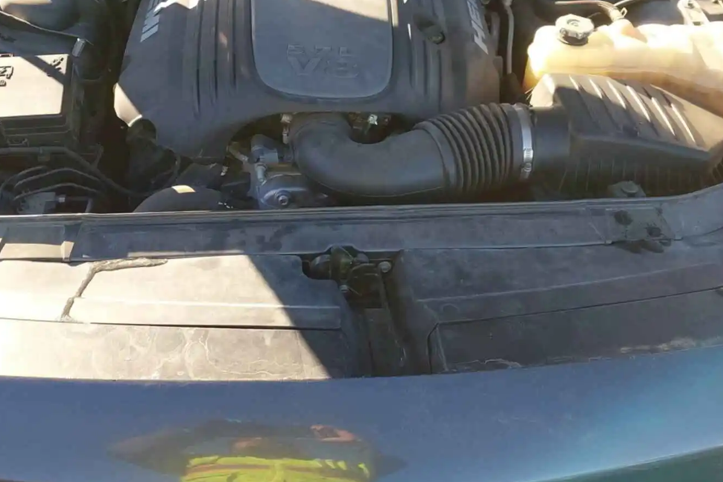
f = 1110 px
> What's the overall length of the metal hose clamp at (525, 141) (centimetres)? Number only.
11
> How far away from the viewer does the black engine cover at (304, 36) sit (centimetres)? Number only.
173
